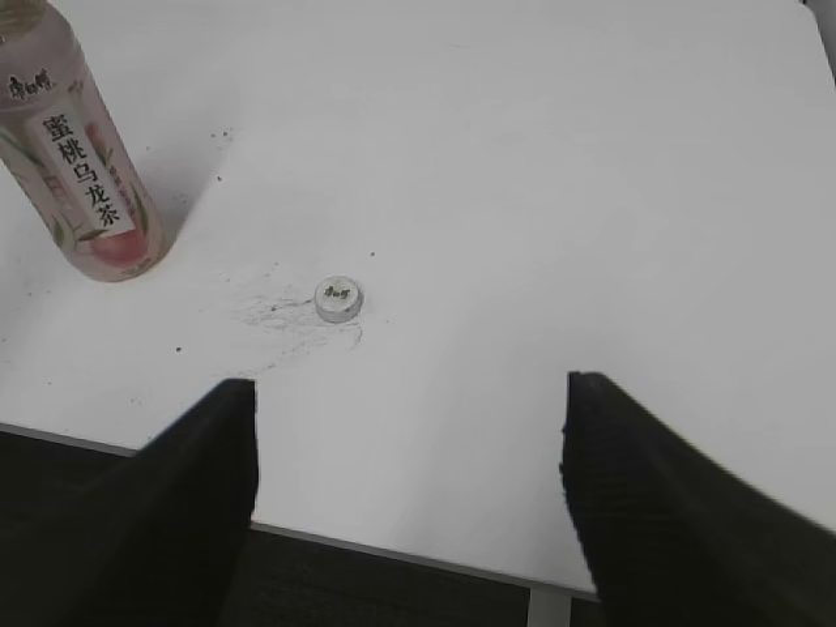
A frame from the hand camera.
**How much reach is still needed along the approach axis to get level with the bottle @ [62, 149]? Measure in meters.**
0.248 meters

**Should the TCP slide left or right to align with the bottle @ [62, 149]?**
left

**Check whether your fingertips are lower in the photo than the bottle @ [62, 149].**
yes

